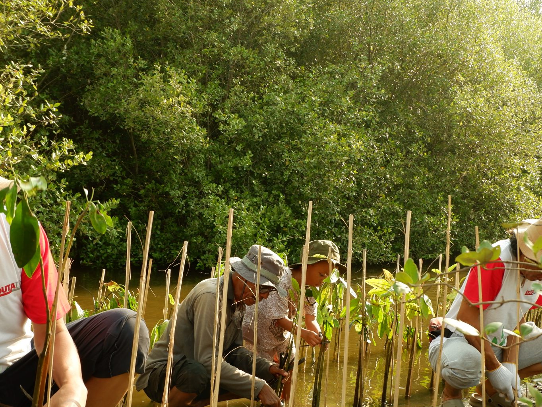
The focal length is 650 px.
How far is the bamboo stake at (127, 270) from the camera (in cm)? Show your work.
Opposite edges: (129, 220), (126, 308)
Actual size ≈ 37.9 cm
Size in the image = √((129 − 126)² + (308 − 220)²) = 88 px
Distance = focal length × actual size ÷ size in the image = 650 × 37.9 ÷ 88 = 279.9 cm
